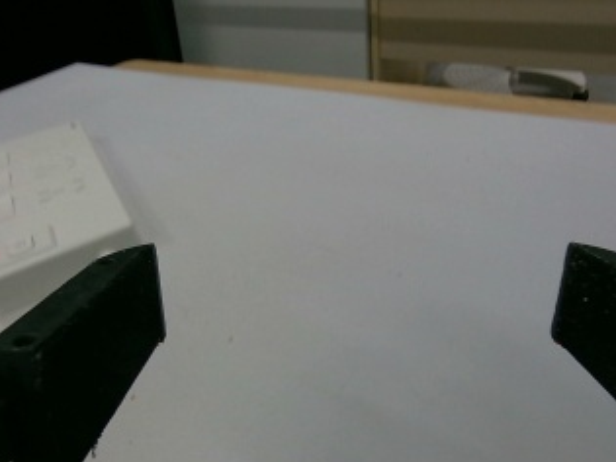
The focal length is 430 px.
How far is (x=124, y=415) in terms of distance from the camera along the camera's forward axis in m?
0.185

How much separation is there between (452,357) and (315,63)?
1488 mm

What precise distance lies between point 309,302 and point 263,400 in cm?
5.8

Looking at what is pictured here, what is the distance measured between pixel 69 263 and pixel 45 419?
0.214 meters

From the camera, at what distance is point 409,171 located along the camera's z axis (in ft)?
1.038

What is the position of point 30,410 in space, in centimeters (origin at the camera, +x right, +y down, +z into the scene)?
(-3.9, 2.5, 6.1)

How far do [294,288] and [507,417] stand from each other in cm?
11.8

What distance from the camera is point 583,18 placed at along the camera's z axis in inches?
44.21

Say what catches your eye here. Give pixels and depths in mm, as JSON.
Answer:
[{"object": "strip", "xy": [42, 206], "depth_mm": 287}]

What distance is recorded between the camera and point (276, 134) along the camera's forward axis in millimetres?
392

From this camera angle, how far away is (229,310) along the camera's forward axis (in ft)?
0.744

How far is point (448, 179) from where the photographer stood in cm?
30.3

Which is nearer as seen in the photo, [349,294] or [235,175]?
[349,294]

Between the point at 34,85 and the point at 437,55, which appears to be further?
the point at 437,55

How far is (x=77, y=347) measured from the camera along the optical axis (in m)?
0.068

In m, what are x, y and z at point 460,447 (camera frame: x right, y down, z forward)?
(0.058, 0.081, 0.158)

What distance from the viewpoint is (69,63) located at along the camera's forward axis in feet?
3.828

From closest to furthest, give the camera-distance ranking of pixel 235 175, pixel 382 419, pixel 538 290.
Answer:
pixel 382 419 → pixel 538 290 → pixel 235 175
